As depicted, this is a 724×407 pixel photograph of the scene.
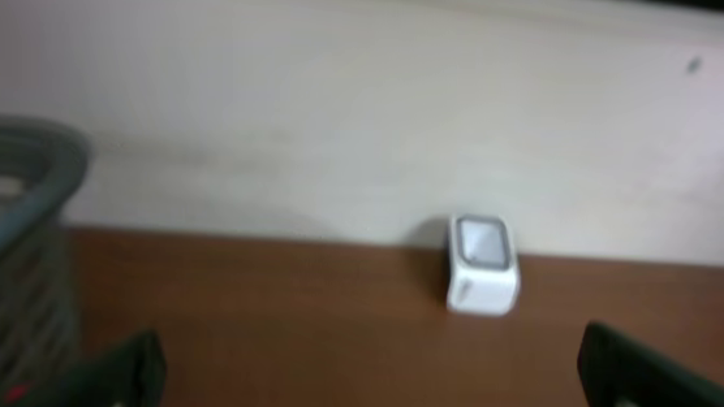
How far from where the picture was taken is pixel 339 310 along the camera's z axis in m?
0.559

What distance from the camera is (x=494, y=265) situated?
0.569 meters

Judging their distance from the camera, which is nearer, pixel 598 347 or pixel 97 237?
pixel 598 347

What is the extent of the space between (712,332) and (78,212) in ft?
3.133

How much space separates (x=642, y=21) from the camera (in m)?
0.508

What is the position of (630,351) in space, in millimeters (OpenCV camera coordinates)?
(51, 28, 78)

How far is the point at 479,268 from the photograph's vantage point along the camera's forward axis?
56.2 cm

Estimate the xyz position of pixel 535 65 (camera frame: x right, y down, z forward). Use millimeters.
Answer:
(225, -178, 535)

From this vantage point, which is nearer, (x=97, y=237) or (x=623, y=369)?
(x=623, y=369)

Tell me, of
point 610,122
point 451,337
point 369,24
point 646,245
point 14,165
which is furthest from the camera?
point 646,245

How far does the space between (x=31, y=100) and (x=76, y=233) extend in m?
0.190

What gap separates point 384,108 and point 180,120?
0.269 meters

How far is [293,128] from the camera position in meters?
0.571

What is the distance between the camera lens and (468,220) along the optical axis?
0.611 metres

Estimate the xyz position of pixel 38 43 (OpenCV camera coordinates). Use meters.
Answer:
(-0.381, -0.189, 0.503)

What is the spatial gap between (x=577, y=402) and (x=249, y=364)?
1.242 ft

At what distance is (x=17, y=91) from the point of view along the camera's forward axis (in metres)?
0.534

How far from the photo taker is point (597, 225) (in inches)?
26.65

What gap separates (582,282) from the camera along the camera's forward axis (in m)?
0.664

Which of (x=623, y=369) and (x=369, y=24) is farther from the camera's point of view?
(x=369, y=24)

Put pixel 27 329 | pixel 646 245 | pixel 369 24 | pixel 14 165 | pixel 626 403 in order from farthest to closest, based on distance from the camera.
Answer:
1. pixel 646 245
2. pixel 369 24
3. pixel 14 165
4. pixel 27 329
5. pixel 626 403

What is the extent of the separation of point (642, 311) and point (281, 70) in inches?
24.73

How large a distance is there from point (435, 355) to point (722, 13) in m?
0.562
